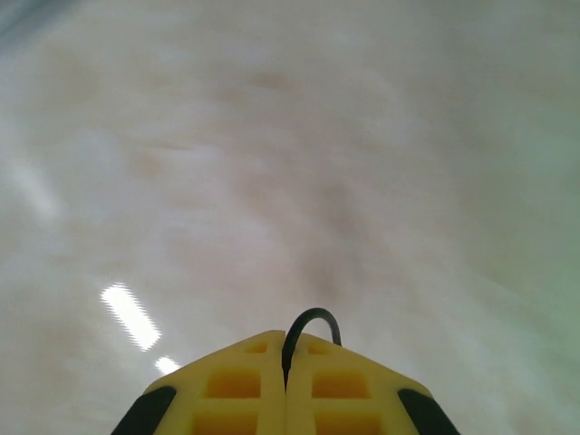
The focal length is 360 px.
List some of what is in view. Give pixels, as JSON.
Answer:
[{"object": "black cable", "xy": [313, 314]}]

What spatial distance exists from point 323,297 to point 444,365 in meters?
0.070

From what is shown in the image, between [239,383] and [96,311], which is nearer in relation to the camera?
[239,383]

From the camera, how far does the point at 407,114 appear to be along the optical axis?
16.3cm

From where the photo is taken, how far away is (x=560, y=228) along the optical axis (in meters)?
0.169

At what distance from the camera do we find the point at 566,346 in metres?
0.174

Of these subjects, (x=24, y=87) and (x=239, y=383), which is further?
(x=24, y=87)

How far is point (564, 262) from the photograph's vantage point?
17.1 centimetres

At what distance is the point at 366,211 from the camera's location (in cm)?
16.6

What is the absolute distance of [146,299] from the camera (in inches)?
6.53

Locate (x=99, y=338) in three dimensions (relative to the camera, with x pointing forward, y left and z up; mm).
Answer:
(167, 87, -56)

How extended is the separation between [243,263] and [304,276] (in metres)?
0.029

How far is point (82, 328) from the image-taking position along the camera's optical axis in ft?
0.545

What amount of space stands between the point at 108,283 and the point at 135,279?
0.013 metres

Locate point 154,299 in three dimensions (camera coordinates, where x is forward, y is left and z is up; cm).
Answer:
(16.6, 6.0, -3.7)

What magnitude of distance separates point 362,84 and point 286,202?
0.063m

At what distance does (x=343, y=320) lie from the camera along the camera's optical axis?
0.557 feet

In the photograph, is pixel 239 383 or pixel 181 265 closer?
pixel 239 383
